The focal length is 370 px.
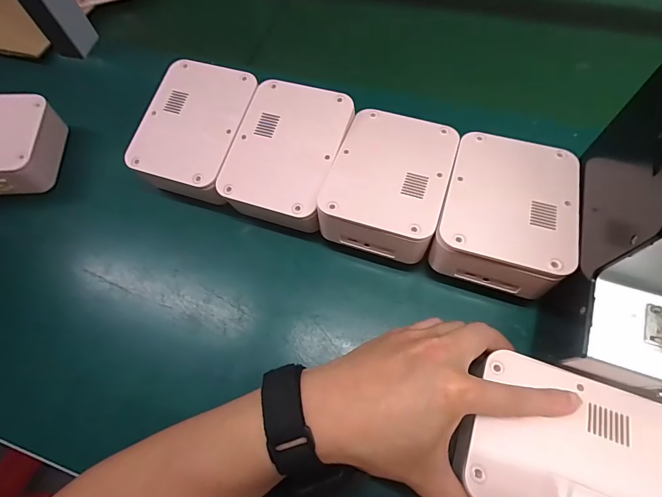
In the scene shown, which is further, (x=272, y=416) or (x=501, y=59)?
(x=501, y=59)

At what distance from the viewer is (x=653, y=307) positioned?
0.750 feet

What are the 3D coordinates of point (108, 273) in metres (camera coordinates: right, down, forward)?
(-0.215, 0.024, 0.359)

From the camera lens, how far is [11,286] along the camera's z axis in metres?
0.442

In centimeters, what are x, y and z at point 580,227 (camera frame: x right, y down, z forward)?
(18.6, -1.5, 27.7)

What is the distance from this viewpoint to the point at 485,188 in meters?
0.300

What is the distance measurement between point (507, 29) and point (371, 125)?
0.255m

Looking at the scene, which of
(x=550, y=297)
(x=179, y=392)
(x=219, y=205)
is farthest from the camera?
(x=219, y=205)

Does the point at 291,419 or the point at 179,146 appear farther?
the point at 179,146

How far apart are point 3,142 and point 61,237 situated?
5.84 inches

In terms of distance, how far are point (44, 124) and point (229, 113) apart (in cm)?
20.9

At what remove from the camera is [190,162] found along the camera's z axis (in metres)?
0.341

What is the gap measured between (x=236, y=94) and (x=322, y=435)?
30.4 cm

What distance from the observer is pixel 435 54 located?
466 millimetres

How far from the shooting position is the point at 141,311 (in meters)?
0.359

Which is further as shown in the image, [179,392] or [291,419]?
[179,392]

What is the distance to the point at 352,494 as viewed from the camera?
268 mm

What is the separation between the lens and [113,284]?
1.172ft

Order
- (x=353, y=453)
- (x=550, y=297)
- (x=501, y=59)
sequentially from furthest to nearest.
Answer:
(x=501, y=59), (x=550, y=297), (x=353, y=453)

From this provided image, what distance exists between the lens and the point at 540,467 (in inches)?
8.89

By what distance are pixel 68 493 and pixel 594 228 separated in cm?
39.6

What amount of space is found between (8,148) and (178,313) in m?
0.261

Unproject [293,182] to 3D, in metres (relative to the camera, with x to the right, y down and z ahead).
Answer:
(-0.032, -0.057, 0.325)
